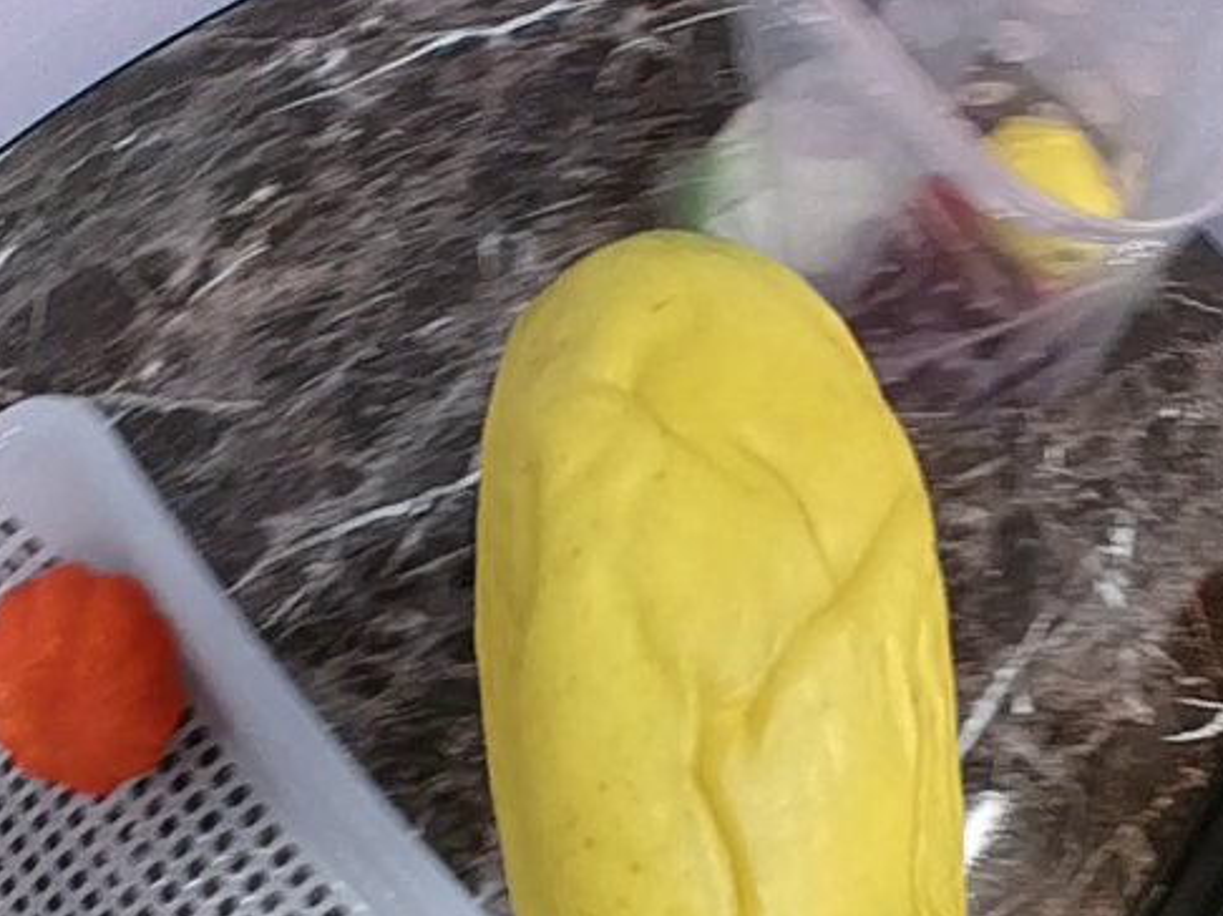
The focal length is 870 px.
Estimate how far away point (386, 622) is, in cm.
31.5
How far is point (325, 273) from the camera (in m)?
0.36
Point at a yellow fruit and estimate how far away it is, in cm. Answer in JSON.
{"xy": [715, 665], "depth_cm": 6.2}
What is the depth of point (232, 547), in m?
0.31
